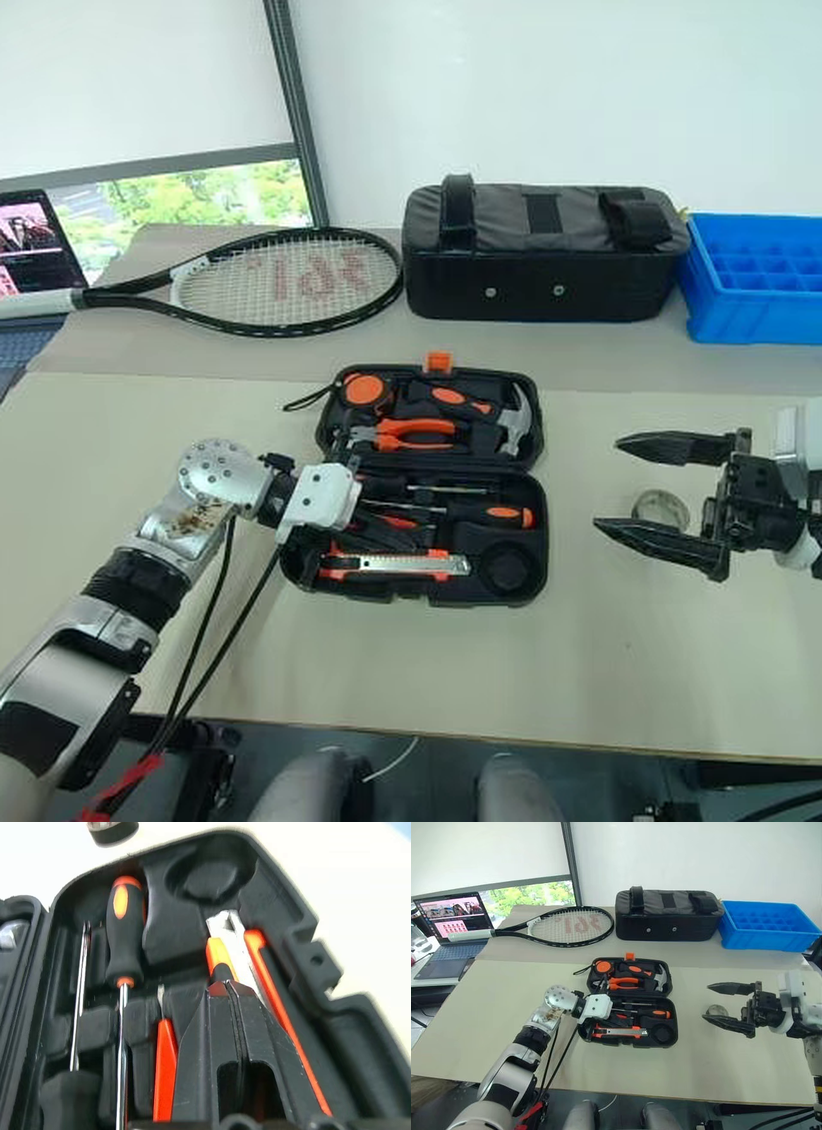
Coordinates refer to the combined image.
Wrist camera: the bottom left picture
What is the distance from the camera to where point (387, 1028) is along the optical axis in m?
0.084

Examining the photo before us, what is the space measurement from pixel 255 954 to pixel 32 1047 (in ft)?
0.361

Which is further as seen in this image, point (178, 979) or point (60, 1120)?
point (178, 979)

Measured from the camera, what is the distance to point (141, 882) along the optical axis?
17.4cm

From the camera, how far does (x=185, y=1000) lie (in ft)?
0.373

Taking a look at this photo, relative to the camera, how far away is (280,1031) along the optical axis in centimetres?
6.9

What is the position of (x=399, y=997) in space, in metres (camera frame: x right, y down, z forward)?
(0.093, 0.010, 0.119)

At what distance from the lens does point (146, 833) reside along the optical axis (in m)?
0.252

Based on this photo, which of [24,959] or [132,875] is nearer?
[24,959]

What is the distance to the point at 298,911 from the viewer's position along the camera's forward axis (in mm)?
121

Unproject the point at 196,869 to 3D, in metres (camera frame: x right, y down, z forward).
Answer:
(-0.006, -0.072, 0.167)

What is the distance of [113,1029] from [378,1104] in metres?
0.103

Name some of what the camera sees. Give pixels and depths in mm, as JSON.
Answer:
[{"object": "orange-and-black screwdriver", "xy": [122, 924], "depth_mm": 144}, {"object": "orange-black utility knife", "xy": [249, 959], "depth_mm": 120}]

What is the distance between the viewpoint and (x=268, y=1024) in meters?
0.070

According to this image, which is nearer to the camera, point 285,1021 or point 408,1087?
point 408,1087

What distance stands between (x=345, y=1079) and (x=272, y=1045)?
0.046m

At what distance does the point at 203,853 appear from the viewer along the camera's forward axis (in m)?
0.171

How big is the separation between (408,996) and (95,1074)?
147 millimetres
